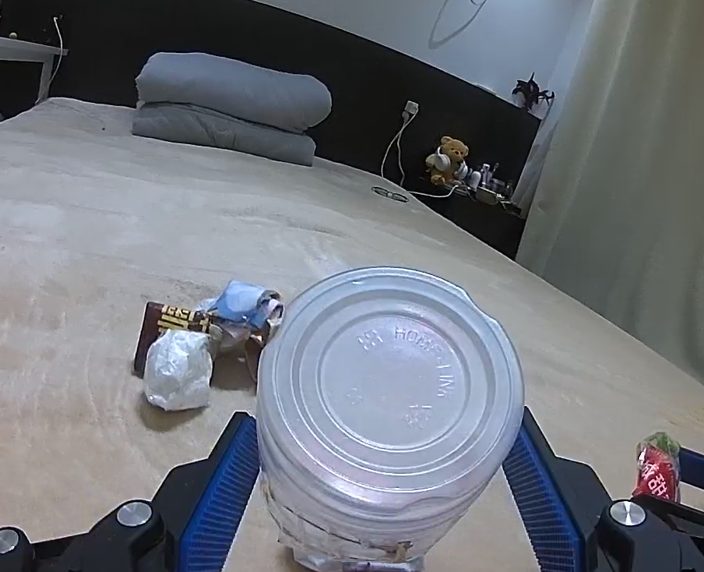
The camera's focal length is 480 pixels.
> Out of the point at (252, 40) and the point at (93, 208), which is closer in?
point at (93, 208)
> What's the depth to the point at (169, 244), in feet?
1.8
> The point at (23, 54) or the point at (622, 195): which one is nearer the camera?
point at (23, 54)
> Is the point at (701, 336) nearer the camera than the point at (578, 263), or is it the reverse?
point at (701, 336)
